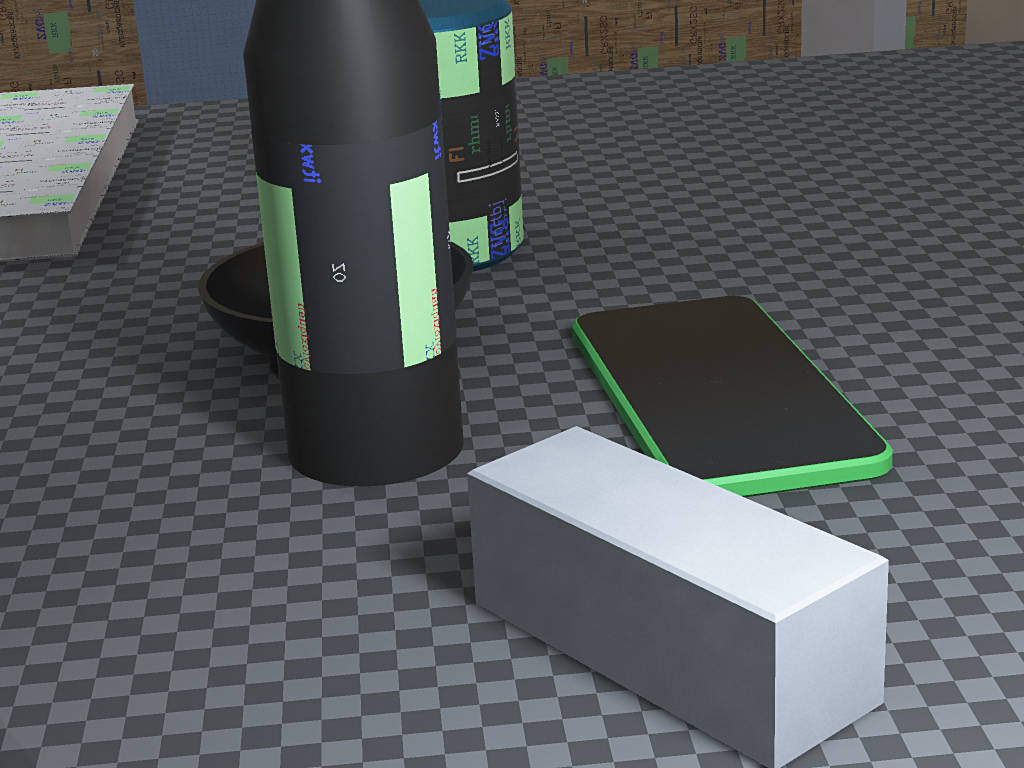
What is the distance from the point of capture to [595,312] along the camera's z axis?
0.695 metres

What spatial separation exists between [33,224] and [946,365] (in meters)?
0.411

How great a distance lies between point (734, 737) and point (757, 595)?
0.039 m

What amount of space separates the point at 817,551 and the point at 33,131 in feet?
2.028

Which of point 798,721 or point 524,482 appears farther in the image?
point 524,482

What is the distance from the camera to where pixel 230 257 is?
714 millimetres

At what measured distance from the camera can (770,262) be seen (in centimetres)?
76.0

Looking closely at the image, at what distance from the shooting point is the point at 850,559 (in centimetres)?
43.7

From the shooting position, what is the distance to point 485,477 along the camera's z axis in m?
0.489

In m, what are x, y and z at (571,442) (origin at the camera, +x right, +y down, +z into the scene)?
(0.017, 0.016, 0.506)

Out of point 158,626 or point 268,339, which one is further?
point 268,339

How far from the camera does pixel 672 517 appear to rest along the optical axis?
0.462 m

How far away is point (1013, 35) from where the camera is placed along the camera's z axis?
13.883 feet

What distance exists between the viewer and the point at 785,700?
1.396ft

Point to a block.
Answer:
(682, 592)

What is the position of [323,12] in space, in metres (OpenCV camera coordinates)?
(-0.056, -0.110, 0.529)

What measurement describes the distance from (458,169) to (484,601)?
28.2 centimetres

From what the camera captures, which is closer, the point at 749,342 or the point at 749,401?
the point at 749,401
